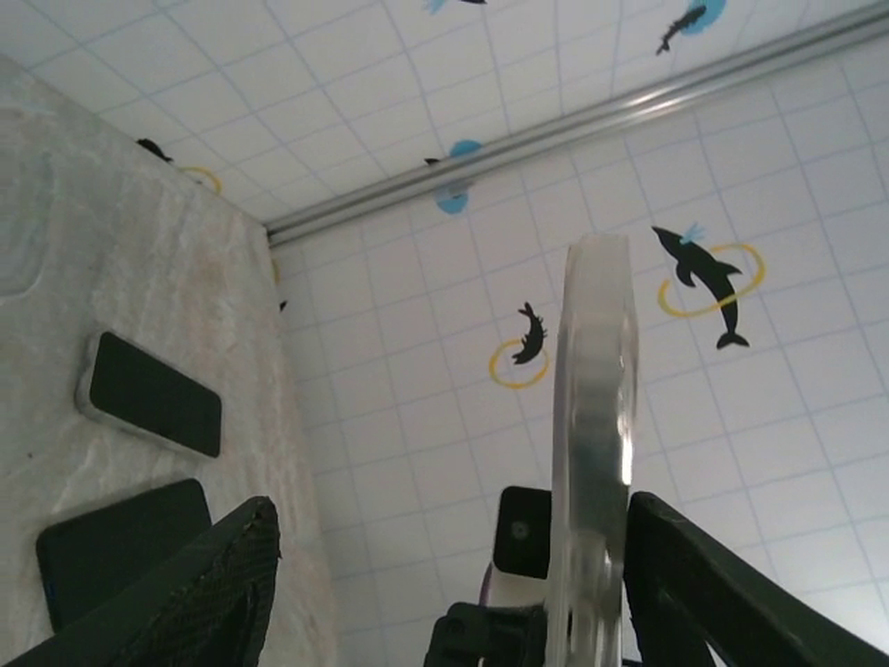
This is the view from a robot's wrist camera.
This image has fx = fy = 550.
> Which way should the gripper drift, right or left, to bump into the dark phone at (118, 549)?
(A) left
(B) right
A
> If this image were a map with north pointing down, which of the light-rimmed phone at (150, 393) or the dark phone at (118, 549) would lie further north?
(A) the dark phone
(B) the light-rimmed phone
A
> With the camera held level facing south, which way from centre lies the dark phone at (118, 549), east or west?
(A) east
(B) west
A
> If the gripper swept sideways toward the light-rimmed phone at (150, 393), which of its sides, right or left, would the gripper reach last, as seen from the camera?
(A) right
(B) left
B
